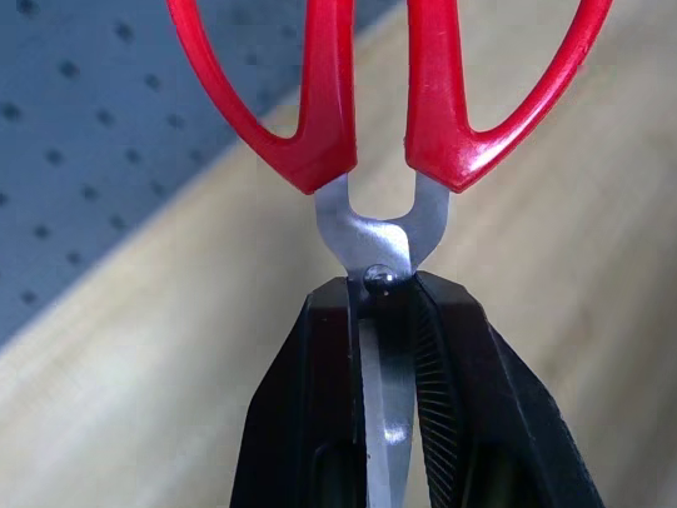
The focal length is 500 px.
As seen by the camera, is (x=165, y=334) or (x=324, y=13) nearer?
(x=324, y=13)

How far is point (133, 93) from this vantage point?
0.192 metres

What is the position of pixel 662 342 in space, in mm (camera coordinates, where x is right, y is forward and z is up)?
(127, 192, -35)

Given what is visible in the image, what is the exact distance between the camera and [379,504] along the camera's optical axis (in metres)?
0.095

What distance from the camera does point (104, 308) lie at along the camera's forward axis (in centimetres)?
22.4

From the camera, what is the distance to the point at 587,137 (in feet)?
0.789

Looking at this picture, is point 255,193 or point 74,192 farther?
point 255,193

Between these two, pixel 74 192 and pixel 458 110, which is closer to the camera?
pixel 458 110

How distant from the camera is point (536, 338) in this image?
198mm

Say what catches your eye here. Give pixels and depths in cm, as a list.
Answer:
- red-handled scissors (432, 84): 8.3 cm

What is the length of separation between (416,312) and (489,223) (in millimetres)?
146

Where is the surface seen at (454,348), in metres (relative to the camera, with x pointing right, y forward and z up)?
(0.016, 0.070, -0.013)

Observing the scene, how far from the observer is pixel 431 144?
0.086m

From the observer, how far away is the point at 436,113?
0.275 ft

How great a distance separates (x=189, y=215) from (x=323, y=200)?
0.550 feet

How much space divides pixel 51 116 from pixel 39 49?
25mm

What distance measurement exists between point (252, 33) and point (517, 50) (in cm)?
15.0

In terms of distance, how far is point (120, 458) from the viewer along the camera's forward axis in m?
0.192
